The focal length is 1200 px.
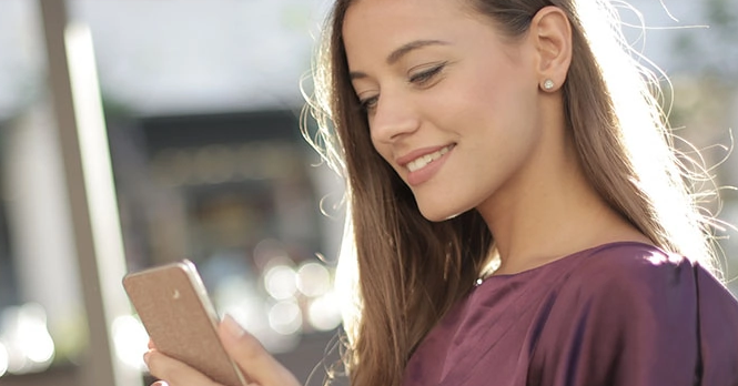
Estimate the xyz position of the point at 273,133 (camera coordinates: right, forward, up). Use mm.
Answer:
(-1157, 14577, 720)

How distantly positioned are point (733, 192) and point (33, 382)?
3.55 meters

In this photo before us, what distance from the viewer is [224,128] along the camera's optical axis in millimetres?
14222

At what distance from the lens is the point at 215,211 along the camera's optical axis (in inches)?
570

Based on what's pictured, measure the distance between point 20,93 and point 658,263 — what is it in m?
12.7

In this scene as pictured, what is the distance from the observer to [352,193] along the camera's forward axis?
156cm

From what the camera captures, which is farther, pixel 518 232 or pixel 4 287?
pixel 4 287

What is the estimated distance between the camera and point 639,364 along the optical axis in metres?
1.10

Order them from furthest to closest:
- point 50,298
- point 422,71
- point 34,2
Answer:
point 50,298 > point 34,2 > point 422,71

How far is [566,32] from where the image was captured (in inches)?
51.5

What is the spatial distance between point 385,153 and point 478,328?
0.73 feet

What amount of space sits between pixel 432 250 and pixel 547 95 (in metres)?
0.35

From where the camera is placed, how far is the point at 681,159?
3088 mm

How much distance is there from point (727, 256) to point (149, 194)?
37.2 feet

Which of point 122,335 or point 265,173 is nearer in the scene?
point 122,335

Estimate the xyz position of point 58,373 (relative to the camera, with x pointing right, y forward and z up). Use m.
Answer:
(-1.44, 5.56, -0.83)

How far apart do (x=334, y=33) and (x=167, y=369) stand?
50cm

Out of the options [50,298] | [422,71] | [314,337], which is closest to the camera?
[422,71]

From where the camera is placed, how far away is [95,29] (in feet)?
43.7

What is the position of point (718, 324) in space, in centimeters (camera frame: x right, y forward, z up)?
(34, 115, -13)

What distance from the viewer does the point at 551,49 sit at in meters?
1.31

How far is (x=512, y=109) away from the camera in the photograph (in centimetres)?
127
